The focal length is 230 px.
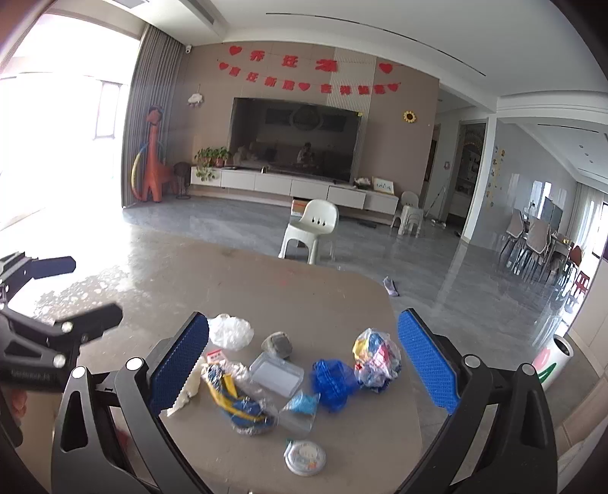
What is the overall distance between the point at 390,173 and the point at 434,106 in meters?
1.29

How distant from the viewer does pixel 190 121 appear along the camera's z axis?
2.66 meters

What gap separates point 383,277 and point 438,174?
3.74 meters

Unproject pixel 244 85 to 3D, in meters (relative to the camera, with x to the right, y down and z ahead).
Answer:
(-0.801, -2.199, 2.490)

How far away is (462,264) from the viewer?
2.28 metres

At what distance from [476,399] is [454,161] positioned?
16.445ft

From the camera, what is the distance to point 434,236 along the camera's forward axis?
124.46 inches

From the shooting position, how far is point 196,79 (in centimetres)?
241.3

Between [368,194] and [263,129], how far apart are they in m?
1.56

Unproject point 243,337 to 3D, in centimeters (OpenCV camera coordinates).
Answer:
(-11.3, 16.3, 40.2)

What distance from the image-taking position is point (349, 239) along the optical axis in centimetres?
240.1

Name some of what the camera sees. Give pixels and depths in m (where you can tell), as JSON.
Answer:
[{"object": "colourful bag", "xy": [376, 358], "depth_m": 0.376}, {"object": "round lid", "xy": [304, 458]}, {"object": "clear plastic tray", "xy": [276, 370]}, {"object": "crumpled blue wrapper", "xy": [332, 382], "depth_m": 0.339}]

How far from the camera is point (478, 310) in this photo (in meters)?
1.41

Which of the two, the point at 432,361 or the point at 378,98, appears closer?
the point at 432,361

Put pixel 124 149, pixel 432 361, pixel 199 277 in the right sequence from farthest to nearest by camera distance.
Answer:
pixel 124 149 > pixel 199 277 > pixel 432 361

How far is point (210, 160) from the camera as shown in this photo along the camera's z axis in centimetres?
274.2

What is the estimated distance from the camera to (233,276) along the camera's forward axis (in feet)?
2.15

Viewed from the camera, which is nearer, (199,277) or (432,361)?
(432,361)
